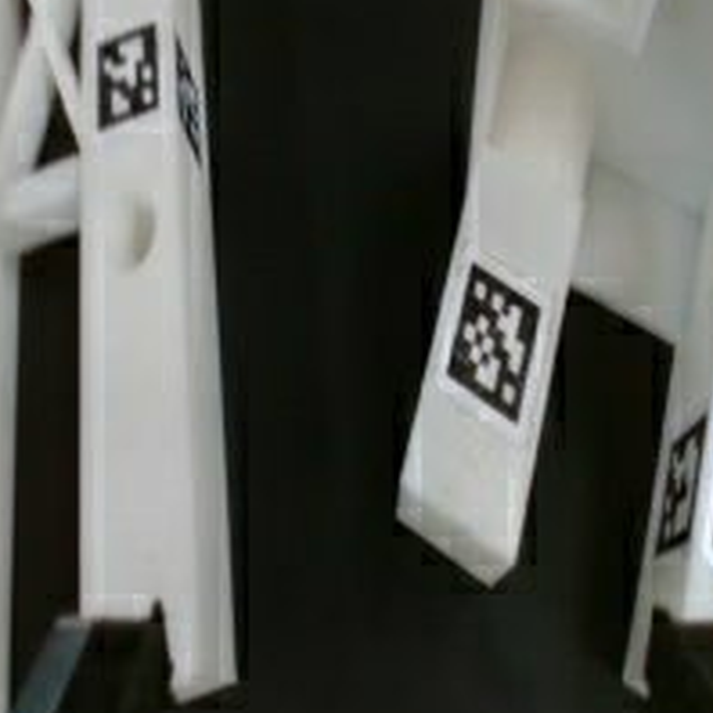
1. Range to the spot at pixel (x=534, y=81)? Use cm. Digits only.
16.6
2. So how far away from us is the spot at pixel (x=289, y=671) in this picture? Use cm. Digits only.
16.9
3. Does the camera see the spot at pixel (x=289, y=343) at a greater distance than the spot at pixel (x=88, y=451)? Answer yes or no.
yes
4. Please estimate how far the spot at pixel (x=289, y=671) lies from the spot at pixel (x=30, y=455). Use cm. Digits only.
9.8
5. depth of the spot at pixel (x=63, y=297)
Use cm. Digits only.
20.3
